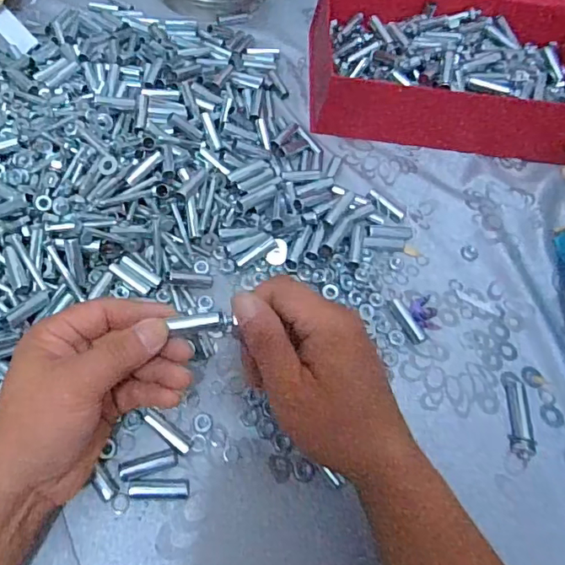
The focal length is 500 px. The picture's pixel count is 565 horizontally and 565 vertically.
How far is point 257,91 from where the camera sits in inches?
20.14

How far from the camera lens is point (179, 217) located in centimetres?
41.9

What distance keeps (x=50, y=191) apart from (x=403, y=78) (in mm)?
369

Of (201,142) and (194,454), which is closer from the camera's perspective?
(194,454)

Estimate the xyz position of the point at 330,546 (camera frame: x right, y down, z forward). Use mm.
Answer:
(26, 166, 362)

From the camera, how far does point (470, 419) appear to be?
0.426 m

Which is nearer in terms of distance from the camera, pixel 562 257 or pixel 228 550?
pixel 228 550

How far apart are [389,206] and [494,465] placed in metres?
0.221

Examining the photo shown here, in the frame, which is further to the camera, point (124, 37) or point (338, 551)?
point (124, 37)

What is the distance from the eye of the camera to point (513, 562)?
0.390 m

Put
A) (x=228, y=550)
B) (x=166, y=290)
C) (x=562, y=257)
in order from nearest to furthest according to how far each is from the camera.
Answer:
1. (x=228, y=550)
2. (x=166, y=290)
3. (x=562, y=257)

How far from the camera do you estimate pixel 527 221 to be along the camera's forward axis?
524 millimetres

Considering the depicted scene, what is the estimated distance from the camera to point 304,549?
1.177 ft

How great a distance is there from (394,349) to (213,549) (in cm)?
19.8

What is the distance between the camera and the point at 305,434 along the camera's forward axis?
0.975 feet

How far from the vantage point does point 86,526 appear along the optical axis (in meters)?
0.328

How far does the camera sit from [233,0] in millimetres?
588

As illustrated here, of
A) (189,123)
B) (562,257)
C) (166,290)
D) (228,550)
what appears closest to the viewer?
(228,550)

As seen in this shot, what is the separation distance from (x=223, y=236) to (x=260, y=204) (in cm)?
4.9

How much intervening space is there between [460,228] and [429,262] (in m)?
0.052

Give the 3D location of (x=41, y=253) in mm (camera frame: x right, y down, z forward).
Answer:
(-192, -23, 371)

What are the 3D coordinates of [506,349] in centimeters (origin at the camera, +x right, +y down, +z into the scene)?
(17.7, 4.9, 46.1)

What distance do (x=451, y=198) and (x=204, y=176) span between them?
0.810ft
